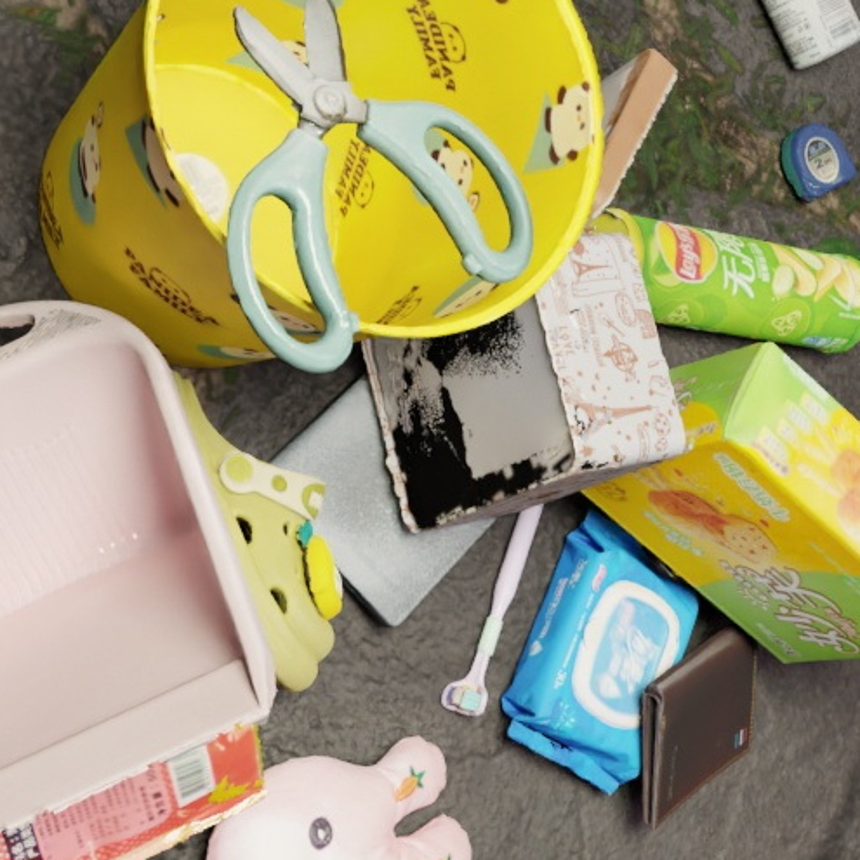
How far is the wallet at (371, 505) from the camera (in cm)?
93.3
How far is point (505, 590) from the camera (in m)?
0.972
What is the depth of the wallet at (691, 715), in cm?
99.8
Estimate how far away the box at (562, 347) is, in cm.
90.9
